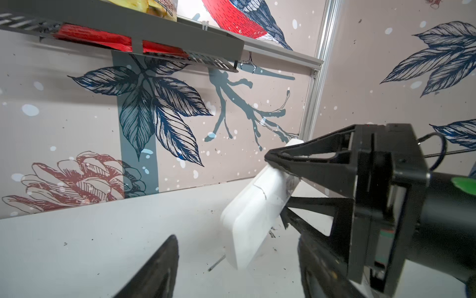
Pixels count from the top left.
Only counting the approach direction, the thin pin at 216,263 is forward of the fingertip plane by 12 cm.
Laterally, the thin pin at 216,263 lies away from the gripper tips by 3 cm left.
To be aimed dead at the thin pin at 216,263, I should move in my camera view down.
